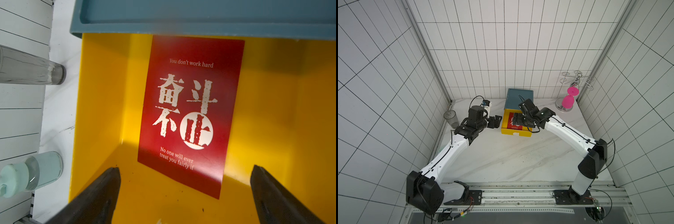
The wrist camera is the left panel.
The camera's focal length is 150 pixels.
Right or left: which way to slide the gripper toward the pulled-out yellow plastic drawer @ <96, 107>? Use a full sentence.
In the photo, the pulled-out yellow plastic drawer @ <96, 107> is found to the left of the gripper.
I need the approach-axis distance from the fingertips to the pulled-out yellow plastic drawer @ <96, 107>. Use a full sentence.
In the gripper's forward direction, the gap from the tips to the pulled-out yellow plastic drawer @ <96, 107> measures 69 millimetres.
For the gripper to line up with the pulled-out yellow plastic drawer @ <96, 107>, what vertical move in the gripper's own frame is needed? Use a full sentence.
In end-effector coordinates, the vertical delta from the gripper's pointing axis to the pulled-out yellow plastic drawer @ <96, 107> is 4 millimetres up.
